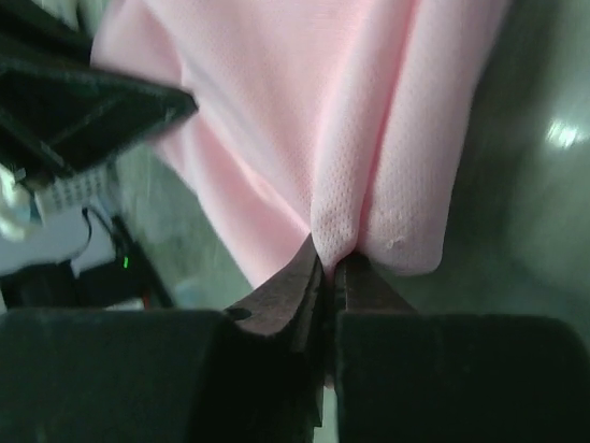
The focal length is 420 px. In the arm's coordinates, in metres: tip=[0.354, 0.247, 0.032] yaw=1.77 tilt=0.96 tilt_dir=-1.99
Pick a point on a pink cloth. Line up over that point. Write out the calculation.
Pink cloth: pixel (329, 47)
Spot straight below the gripper: (369, 222)
Error right in the image ~ -0.010 m
Error up in the image ~ 0.062 m
Image right, in the arm's axes = (cos(yaw), sin(yaw)) = (cos(1.77), sin(1.77)) = (-0.198, 0.980)
Image up, in the arm's axes = (-sin(yaw), cos(yaw)) = (-0.980, -0.198)
Move = error right * image right + error up * image up = -0.010 * (-0.198, 0.980) + 0.062 * (-0.980, -0.198) = (-0.059, -0.022) m
Target = tip + move = (0.354, 0.247) + (-0.059, -0.022) = (0.295, 0.225) m
Length of the move = sqrt((-0.059)**2 + (-0.022)**2) = 0.063 m
Already lined up (within 0.02 m)? 0.063 >= 0.02, so no
